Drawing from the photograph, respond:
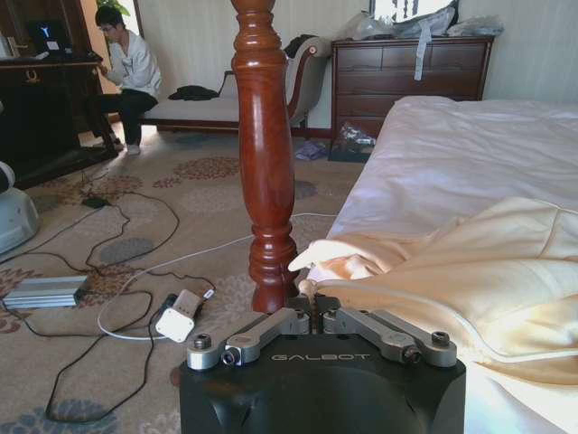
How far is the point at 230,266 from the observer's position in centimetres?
154.3

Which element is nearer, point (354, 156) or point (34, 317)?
point (34, 317)

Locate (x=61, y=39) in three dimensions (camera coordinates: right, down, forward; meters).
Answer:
(-1.695, -1.346, 2.608)

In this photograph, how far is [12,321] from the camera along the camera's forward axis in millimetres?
1249

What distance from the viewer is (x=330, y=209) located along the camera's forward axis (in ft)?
6.78

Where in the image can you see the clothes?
(452, 262)

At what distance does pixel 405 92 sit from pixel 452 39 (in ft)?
1.55

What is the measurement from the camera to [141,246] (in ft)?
5.61

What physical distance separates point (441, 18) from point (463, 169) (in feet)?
8.27

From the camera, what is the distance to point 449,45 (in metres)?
2.61

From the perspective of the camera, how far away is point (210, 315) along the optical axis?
125.6cm

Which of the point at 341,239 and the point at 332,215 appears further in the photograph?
the point at 332,215

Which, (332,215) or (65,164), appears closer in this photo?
(332,215)

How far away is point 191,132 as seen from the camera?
382.6cm

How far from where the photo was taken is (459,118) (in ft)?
3.64

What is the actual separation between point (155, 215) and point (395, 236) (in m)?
1.83

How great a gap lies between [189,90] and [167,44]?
561 millimetres

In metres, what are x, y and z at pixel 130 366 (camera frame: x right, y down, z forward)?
(-0.483, 0.437, 1.063)
